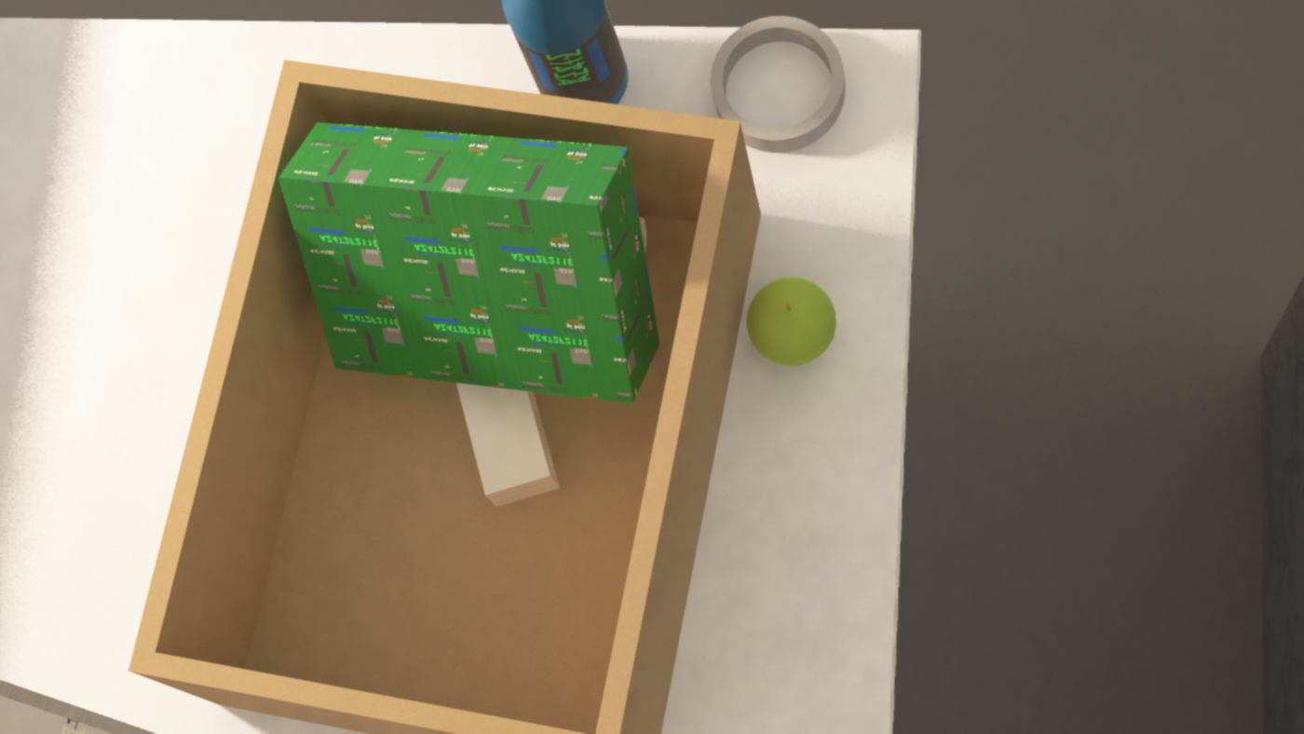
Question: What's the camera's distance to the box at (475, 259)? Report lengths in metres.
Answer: ~1.33 m

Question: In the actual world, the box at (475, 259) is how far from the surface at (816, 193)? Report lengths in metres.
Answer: ~0.28 m

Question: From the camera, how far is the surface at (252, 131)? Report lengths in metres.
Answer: ~1.56 m

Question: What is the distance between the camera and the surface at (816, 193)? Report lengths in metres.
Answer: ~1.49 m

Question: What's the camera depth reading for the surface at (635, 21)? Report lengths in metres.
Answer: ~2.45 m

